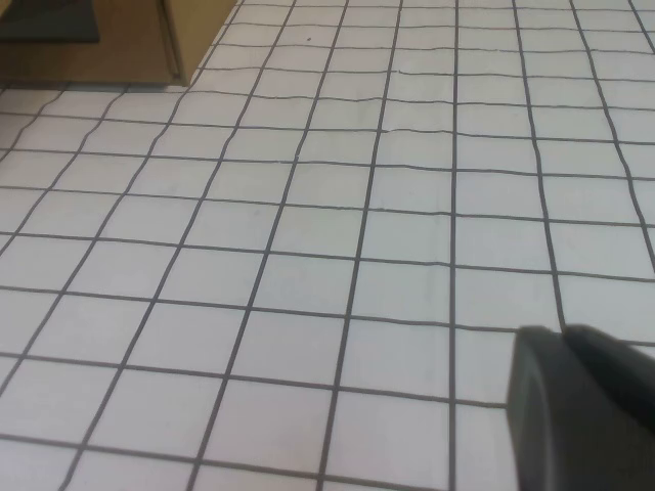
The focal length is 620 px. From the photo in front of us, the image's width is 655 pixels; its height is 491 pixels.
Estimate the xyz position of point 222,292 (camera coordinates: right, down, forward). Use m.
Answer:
(-0.048, 0.020, 0.304)

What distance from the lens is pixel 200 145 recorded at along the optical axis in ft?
1.309

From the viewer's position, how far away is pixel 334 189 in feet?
1.172

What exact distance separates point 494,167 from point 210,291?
0.180 meters

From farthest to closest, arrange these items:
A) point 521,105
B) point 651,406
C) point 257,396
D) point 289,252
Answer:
point 521,105, point 289,252, point 257,396, point 651,406

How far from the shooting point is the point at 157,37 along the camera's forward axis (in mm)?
422

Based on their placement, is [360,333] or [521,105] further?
[521,105]

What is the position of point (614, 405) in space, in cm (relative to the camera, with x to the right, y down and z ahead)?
(3.7, 1.9, 7.7)

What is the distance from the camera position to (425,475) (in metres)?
0.230

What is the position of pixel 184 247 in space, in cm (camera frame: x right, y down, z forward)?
(-7.2, -0.3, 32.9)

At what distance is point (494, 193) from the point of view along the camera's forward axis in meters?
0.345

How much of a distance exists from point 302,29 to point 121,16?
156mm

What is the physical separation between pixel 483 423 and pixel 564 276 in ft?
0.306

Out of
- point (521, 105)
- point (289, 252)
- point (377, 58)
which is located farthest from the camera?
point (377, 58)

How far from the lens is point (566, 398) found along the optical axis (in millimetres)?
80

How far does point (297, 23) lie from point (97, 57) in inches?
6.70

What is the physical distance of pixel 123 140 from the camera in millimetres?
409

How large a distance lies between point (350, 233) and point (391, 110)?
0.410ft

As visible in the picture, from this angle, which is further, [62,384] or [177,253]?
[177,253]

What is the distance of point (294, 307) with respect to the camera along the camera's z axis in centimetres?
29.4

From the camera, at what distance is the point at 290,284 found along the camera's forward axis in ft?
0.999
